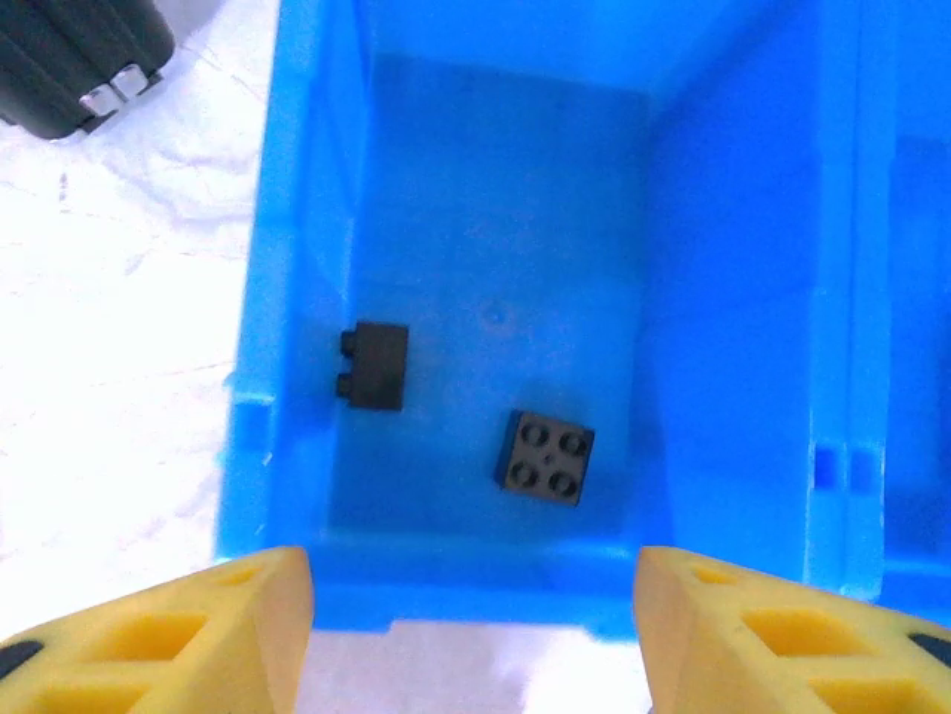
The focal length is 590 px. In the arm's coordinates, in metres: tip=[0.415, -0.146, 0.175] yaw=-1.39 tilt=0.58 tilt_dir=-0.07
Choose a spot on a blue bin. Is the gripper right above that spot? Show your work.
Blue bin: pixel (615, 207)
Where the gripper would land: (411, 484)
Offset right in the image ≈ 0.092 m
Offset up in the image ≈ 0.119 m
Image right, in the arm's axes = (cos(yaw), sin(yaw)) = (cos(-1.39), sin(-1.39)) = (0.180, -0.984)
Image up, in the arm's axes = (-sin(yaw), cos(yaw)) = (0.984, 0.180)
Move = offset right × image right + offset up × image up = 0.092 × (0.180, -0.984) + 0.119 × (0.984, 0.180) = (0.134, -0.069) m
Target = tip + move = (0.415, -0.146) + (0.134, -0.069) = (0.549, -0.215) m
Length of the move = √(0.134² + (-0.069)²) = 0.151 m
Lined up (within 0.02 m)? 0.151 ≥ 0.02, so no
